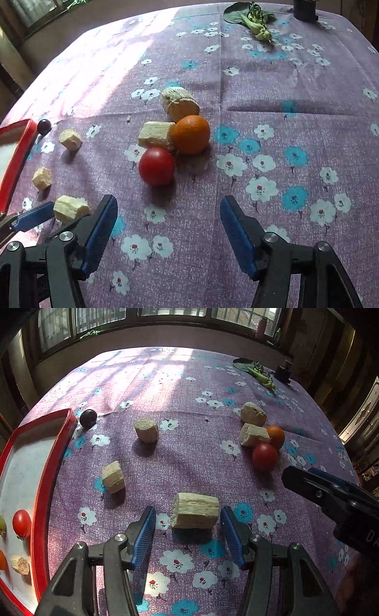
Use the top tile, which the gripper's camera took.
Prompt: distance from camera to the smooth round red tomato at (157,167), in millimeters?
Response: Approximately 159 mm.

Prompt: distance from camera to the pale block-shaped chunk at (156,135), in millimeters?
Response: Approximately 173 mm.

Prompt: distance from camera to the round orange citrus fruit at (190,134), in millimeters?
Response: Approximately 167 mm.

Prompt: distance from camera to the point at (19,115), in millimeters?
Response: Approximately 346 mm.

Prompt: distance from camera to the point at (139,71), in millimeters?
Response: Approximately 293 mm.

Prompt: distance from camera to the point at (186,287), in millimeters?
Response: Approximately 124 mm.

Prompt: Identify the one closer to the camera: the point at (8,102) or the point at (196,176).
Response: The nearer one is the point at (196,176).

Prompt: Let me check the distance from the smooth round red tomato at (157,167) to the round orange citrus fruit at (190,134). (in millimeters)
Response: ~40 mm

